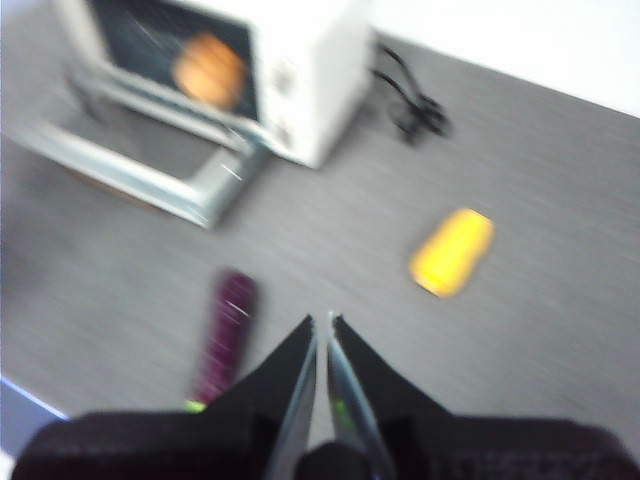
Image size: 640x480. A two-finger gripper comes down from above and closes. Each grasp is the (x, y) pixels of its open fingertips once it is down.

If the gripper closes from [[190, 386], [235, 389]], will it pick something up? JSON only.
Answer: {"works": false, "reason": "off_balance"}

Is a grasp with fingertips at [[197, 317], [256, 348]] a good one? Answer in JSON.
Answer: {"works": true}

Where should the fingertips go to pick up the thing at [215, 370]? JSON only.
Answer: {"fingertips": [[201, 341], [249, 344]]}

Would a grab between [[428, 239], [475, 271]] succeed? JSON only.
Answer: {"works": true}

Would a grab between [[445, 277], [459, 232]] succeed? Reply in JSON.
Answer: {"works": false, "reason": "too_narrow"}

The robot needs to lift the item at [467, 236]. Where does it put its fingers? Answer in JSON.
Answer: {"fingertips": [[429, 241], [474, 270]]}

